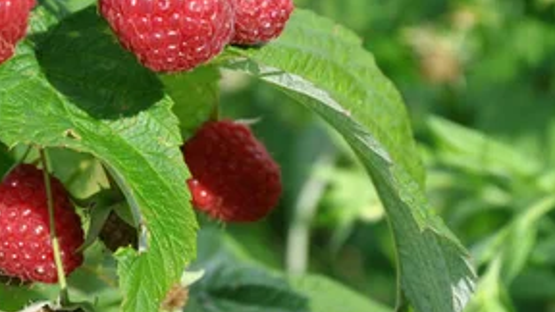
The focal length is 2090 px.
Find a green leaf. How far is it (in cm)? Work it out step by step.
Pixel: (106, 130)
Edges: (41, 14), (176, 280)
Apparent size = sqrt((176 - 41)^2 + (280 - 14)^2) = 298 px
Real size ≈ 4.9 cm
Distance = focal length * real size / apparent size = 2090 * 4.9 / 298 = 34.4 cm
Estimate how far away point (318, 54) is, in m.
0.38
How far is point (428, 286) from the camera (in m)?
0.37
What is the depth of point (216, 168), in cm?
39.1
